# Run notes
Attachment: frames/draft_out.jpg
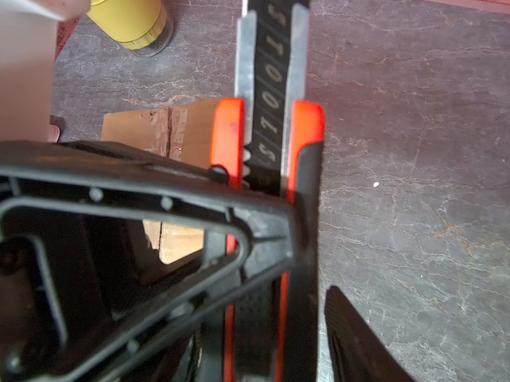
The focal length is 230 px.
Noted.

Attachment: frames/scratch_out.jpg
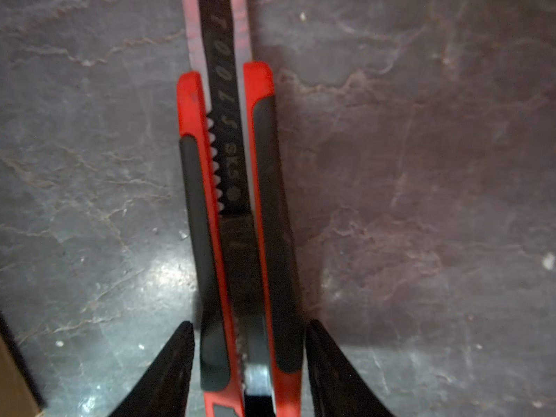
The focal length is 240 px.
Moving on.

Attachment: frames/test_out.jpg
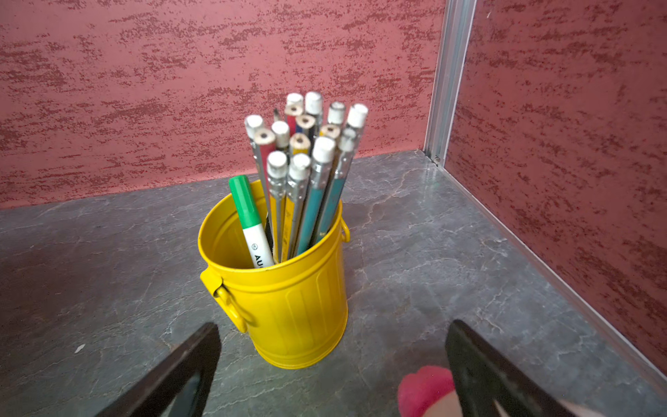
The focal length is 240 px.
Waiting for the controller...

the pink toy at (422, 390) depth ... 13.1 cm.
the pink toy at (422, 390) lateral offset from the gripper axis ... Right by 5.3 cm.
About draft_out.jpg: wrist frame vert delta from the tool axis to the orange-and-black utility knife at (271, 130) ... Up by 6.8 cm.
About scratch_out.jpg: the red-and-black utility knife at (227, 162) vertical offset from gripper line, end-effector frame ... Up by 6.4 cm.
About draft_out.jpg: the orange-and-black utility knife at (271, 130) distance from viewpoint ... 6.4 cm.
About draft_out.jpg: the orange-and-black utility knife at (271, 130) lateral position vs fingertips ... Right by 0.4 cm.
